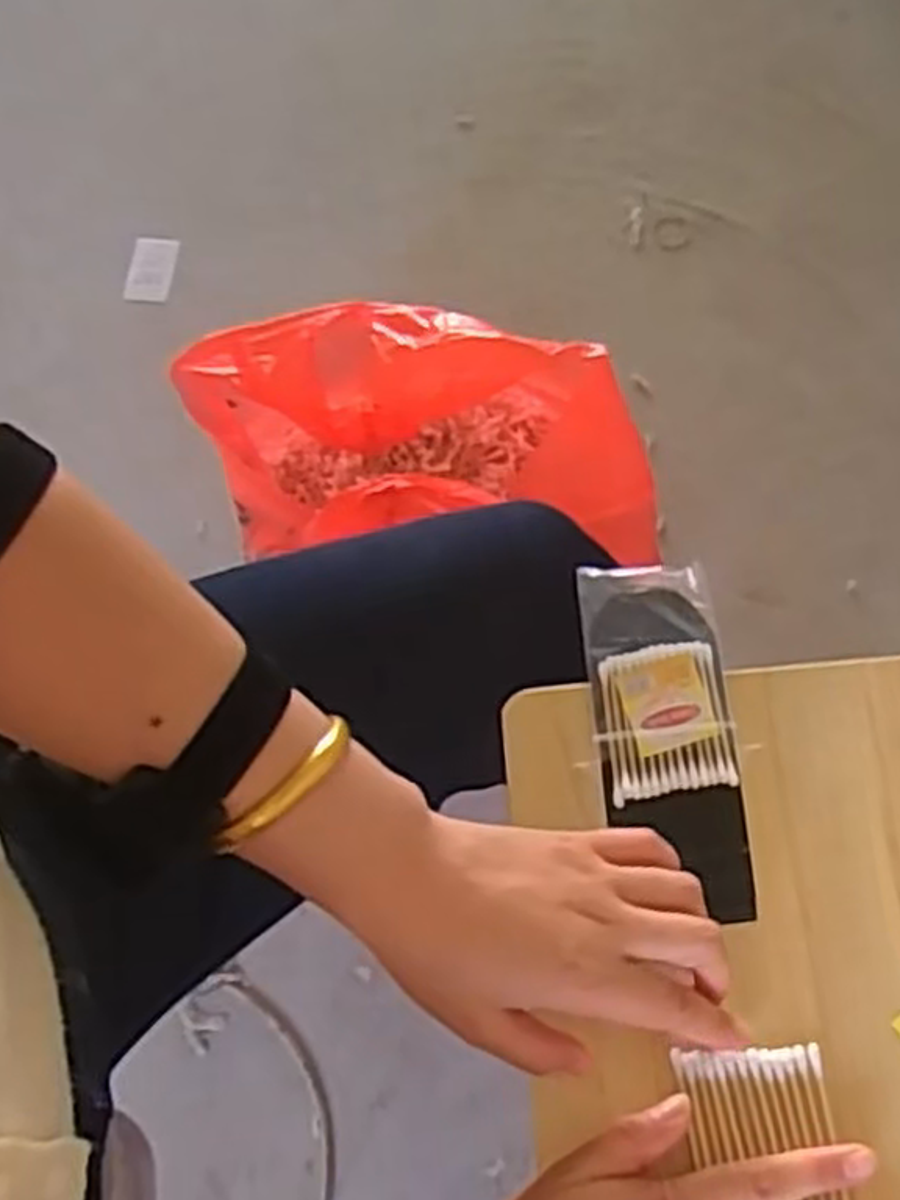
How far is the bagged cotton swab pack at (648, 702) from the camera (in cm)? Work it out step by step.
Opposite edges: (636, 567), (674, 793)
Actual size ~ 11.0 cm
Apparent size = sqrt((674 - 636)**2 + (793 - 567)**2) = 229 px
Focal length ~ 1140 px
Distance from the camera = focal length * actual size / apparent size = 1140 * 11.0 / 229 = 54.8 cm
